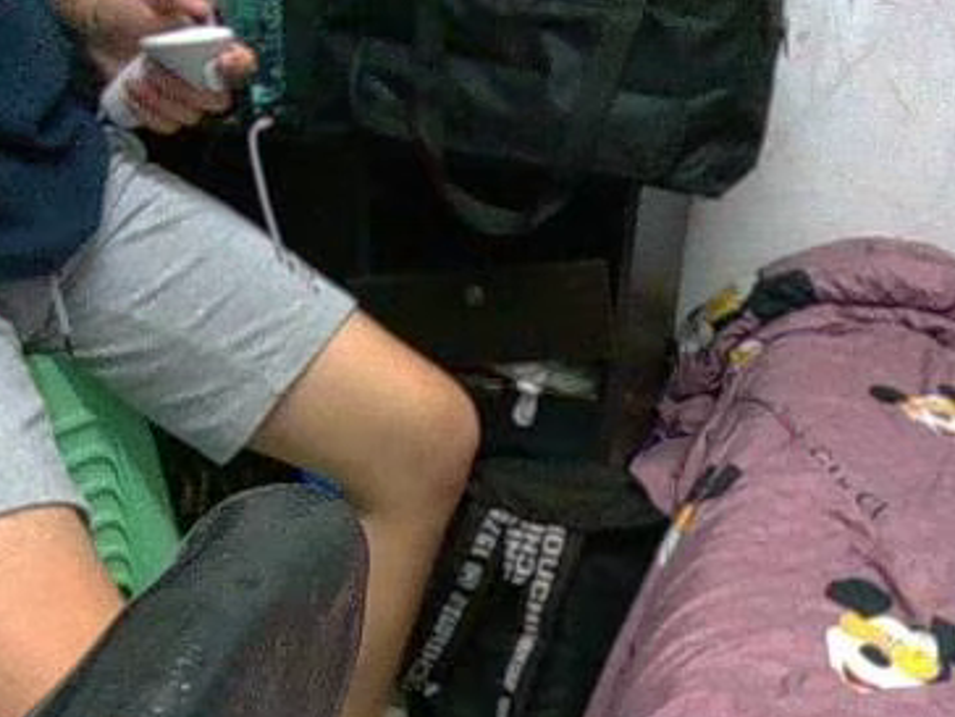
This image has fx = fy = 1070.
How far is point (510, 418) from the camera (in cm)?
123.6
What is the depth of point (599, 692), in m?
1.06
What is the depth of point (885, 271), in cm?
136.9
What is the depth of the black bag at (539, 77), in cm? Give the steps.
True size: about 49.9 cm
Edge pixels: (289, 36), (765, 114)
Size in pixels = sqrt((765 - 289)^2 + (114 - 36)^2) = 482 px
Depth = focal length * true size / size in pixels = 1070 * 49.9 / 482 = 110.8 cm
